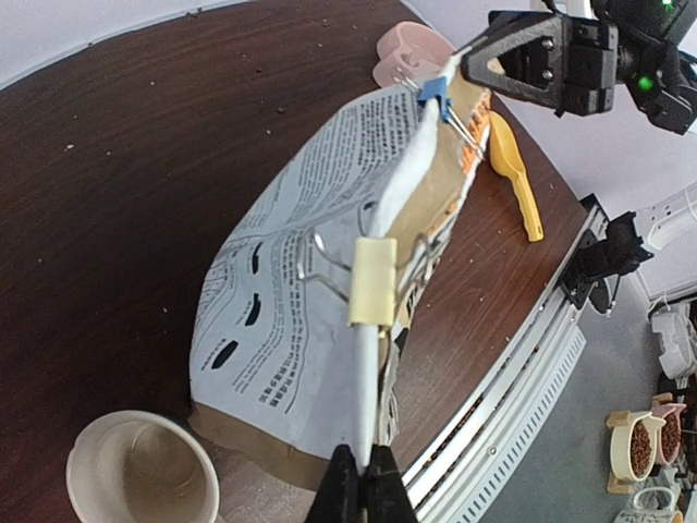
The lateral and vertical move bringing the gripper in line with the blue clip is 35 millimeters to the right and 103 millimeters up.
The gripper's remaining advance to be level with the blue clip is 121 millimeters.
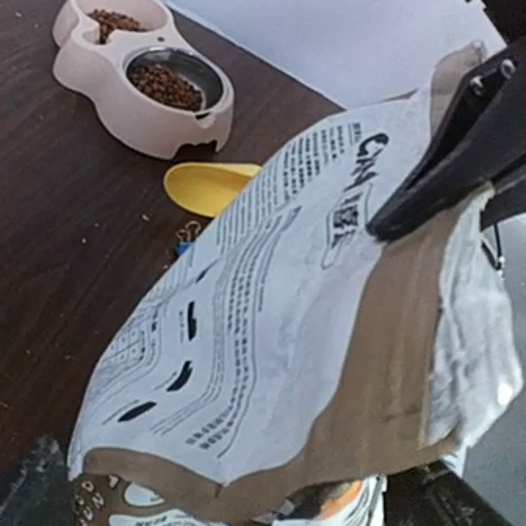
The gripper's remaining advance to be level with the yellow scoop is 388 millimeters.
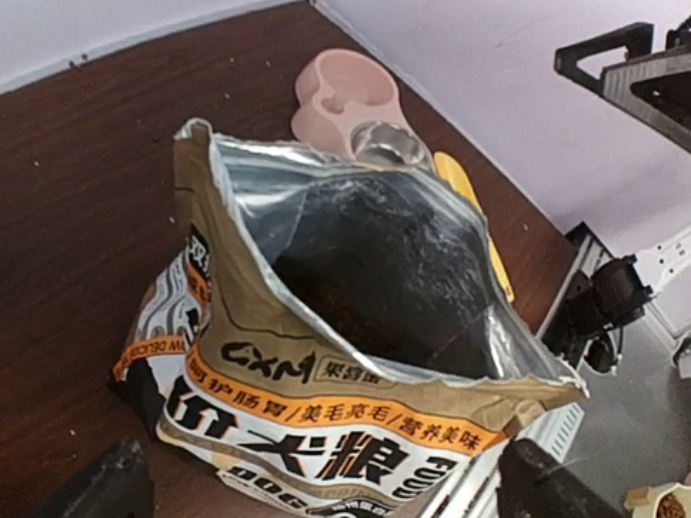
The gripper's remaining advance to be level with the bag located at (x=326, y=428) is 89 millimeters.
